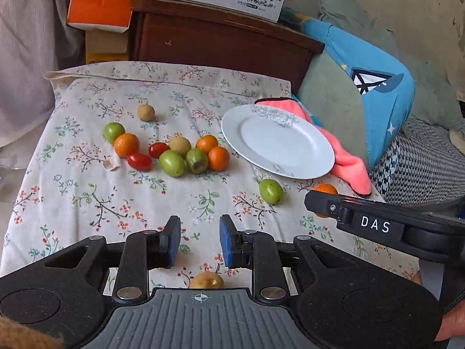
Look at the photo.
**Question:** Fingers open to 0.05 m. Is the green fruit at (x=171, y=162) narrow enough for them?
Options: Yes | No
**Answer:** Yes

**Question:** Taking the white plate at (x=273, y=138) as the fixed target, in which direction, right or left, must the green fruit at (x=171, y=162) travel within the frame?
Options: left | right
**Answer:** right

